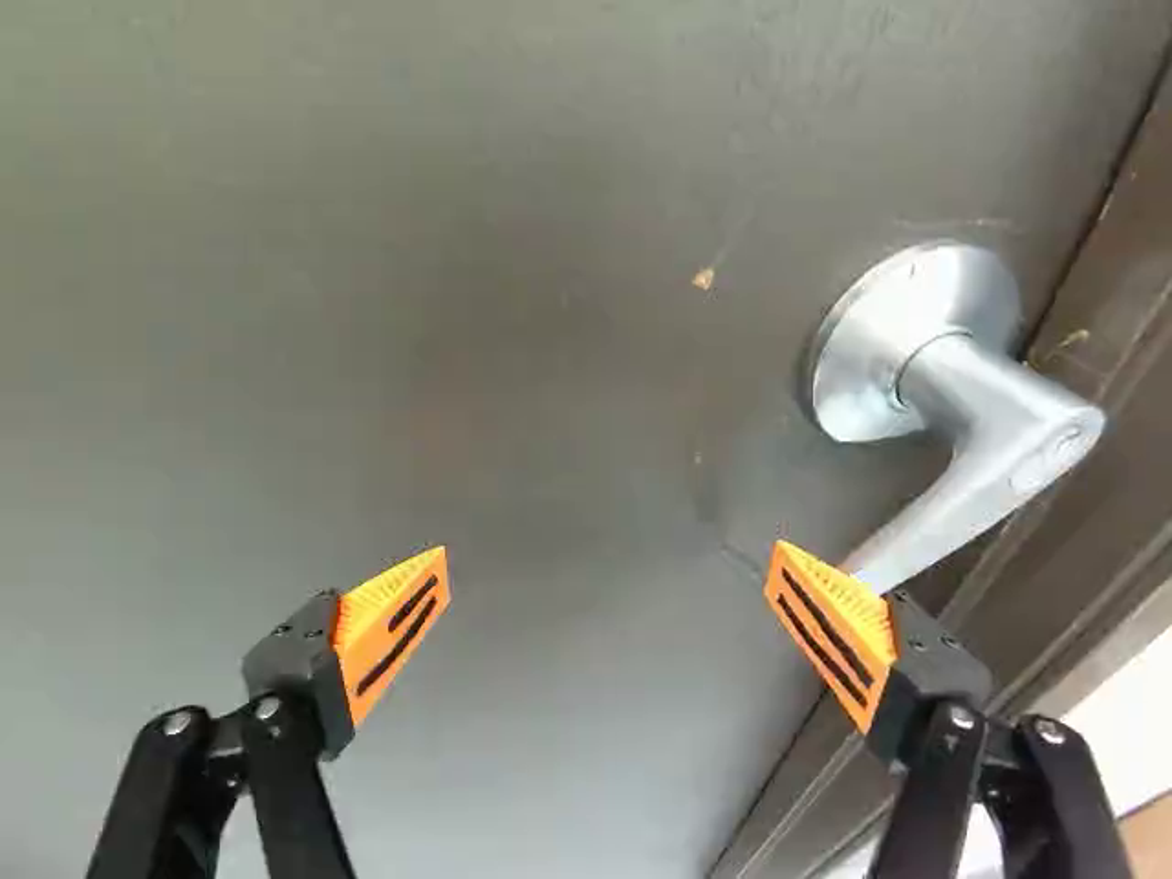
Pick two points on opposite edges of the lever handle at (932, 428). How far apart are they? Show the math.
Physical size ≈ 9.3 cm
Edge pixels: (844, 294), (996, 525)
Apparent size = √((996 - 844)² + (525 - 294)²) = 277 px
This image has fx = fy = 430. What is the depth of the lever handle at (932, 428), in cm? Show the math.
Depth = focal length · physical size / apparent size = 430 · 9.3 / 277 = 14.4 cm
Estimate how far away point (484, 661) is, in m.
0.246
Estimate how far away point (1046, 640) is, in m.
0.192
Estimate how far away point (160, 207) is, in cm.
11.4
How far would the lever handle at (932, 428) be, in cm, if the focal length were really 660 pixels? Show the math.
Depth = focal length · physical size / apparent size = 660 · 9.3 / 277 = 22.2 cm
